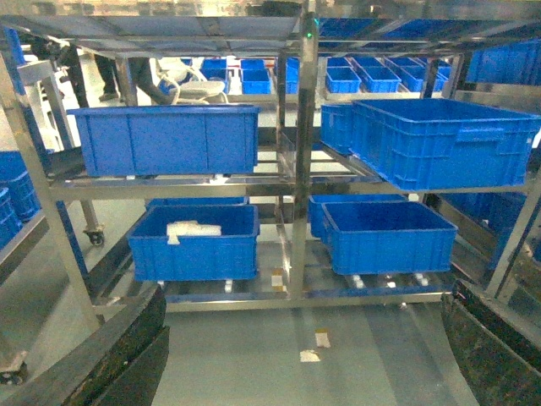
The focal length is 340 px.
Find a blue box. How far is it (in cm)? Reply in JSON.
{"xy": [153, 139], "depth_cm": 87.8}
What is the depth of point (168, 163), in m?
0.903
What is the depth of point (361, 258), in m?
1.186
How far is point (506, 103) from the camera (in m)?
1.181
